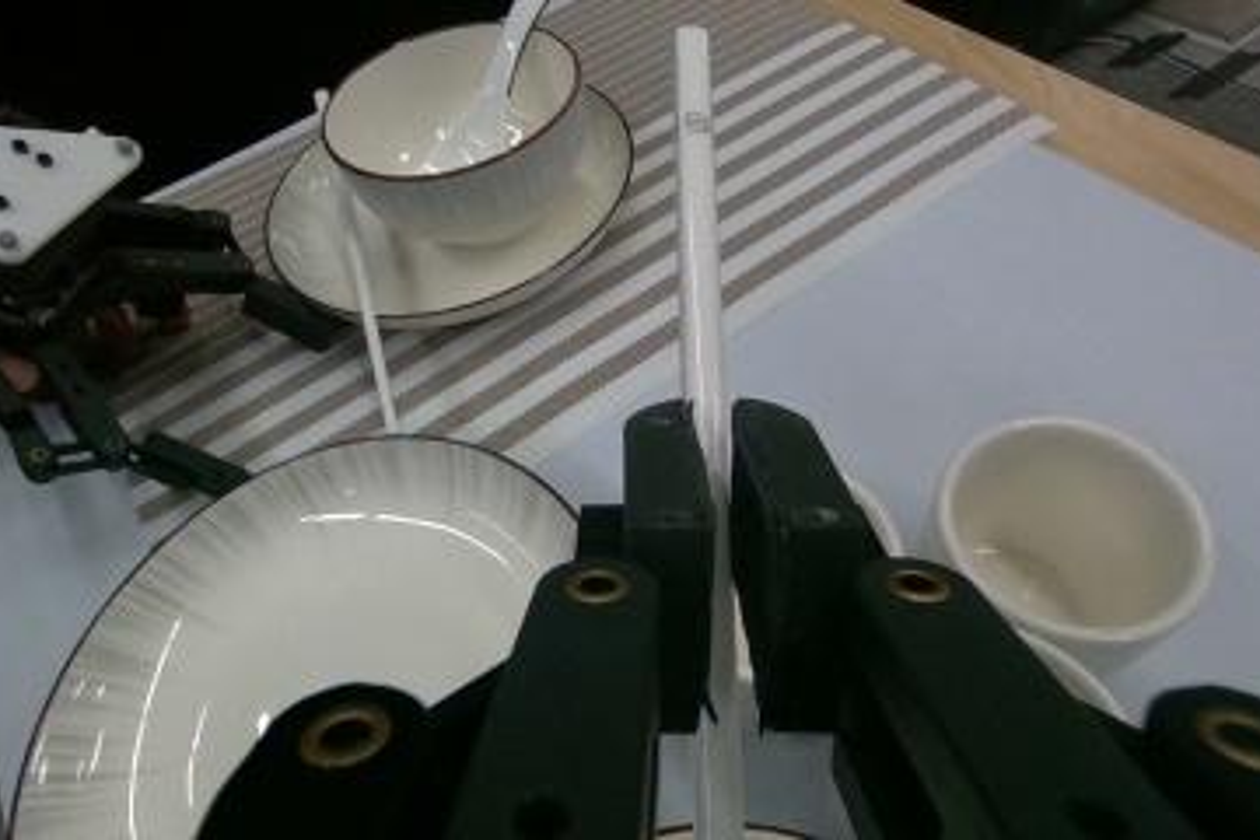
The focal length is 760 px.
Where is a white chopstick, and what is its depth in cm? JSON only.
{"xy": [365, 306], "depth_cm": 31.4}
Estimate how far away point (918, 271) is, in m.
0.332
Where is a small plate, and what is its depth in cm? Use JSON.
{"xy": [348, 575], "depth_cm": 27.0}
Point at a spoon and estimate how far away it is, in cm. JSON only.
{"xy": [474, 138], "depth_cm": 36.0}
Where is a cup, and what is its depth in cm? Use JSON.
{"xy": [1069, 526], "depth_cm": 22.4}
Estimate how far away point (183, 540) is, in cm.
25.8
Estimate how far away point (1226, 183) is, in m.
0.366
